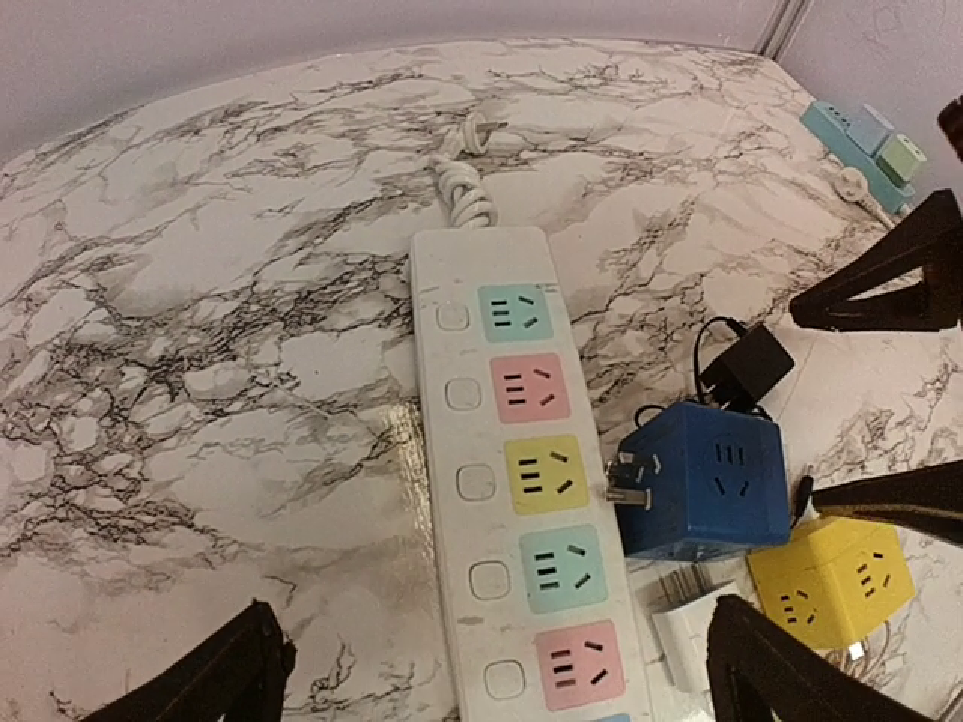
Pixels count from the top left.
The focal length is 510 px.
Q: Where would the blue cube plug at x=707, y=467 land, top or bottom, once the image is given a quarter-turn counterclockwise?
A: Top.
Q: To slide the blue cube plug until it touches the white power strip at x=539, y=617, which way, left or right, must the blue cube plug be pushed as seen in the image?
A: Left.
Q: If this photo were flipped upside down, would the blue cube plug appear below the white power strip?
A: Yes.
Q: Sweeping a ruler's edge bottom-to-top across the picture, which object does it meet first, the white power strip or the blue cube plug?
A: The white power strip.
